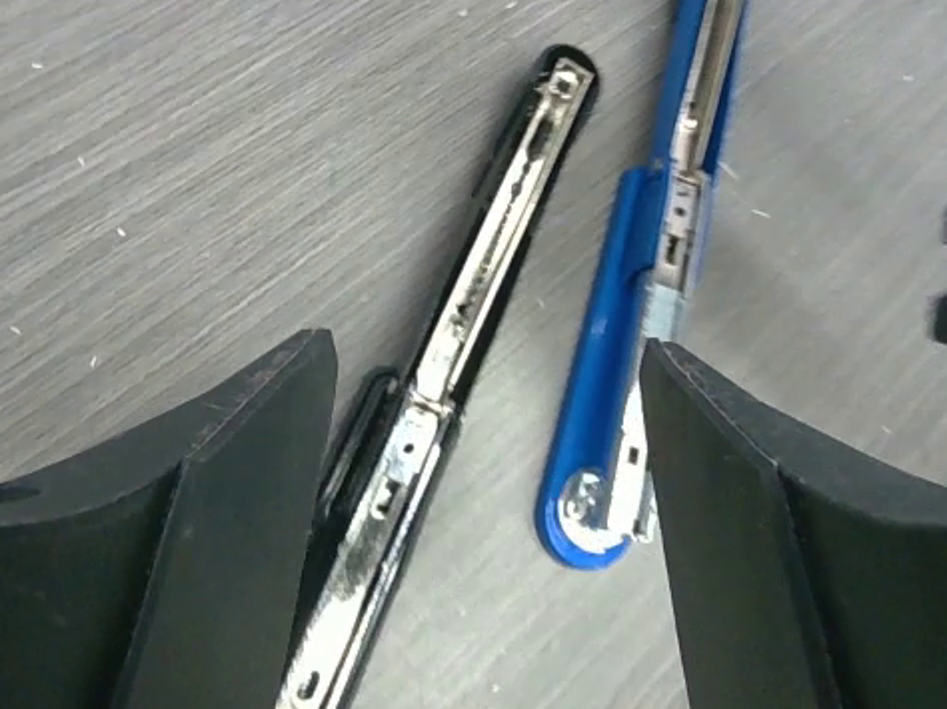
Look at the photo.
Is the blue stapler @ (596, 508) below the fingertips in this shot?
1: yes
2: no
1
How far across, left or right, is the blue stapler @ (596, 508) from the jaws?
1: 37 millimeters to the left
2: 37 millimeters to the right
2
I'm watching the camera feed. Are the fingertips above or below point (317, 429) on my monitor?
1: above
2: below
1
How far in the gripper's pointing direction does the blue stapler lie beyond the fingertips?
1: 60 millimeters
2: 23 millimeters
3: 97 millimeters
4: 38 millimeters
2
